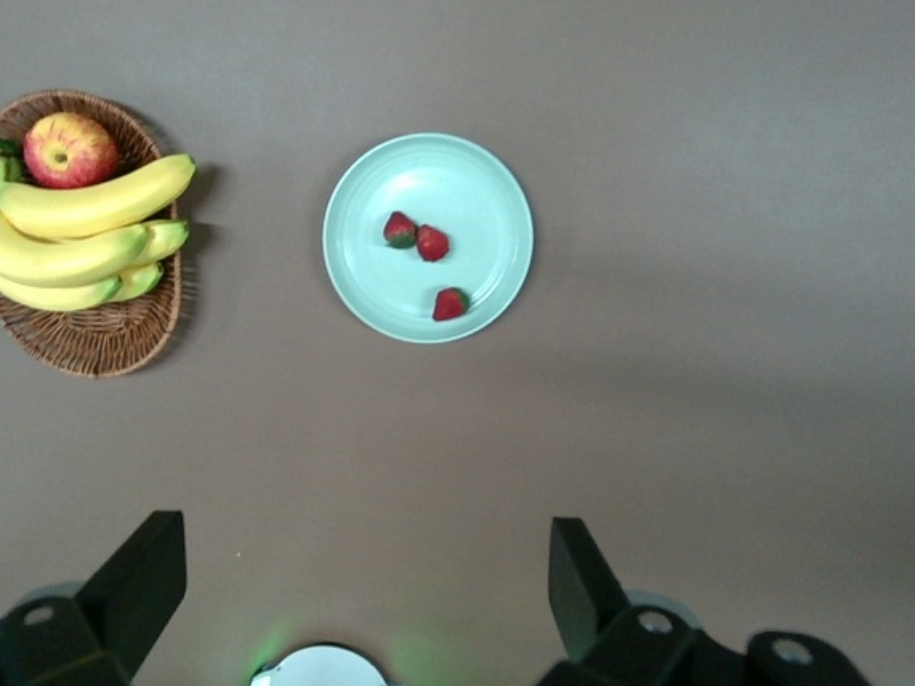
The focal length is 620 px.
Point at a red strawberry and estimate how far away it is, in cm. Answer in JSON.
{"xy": [454, 302], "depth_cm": 59.7}
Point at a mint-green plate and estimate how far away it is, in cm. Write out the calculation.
Position in the image: (439, 178)
Opposite edges: (322, 238), (532, 238)
Apparent size = 532 - 322 = 210 px
True size ≈ 19.9 cm
Distance = focal length · true size / apparent size = 620 · 19.9 / 210 = 58.8 cm
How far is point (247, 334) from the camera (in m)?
0.649
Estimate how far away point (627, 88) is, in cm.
56.9
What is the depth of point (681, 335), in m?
0.621
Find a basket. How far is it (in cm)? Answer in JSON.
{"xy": [111, 338], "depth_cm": 64.7}
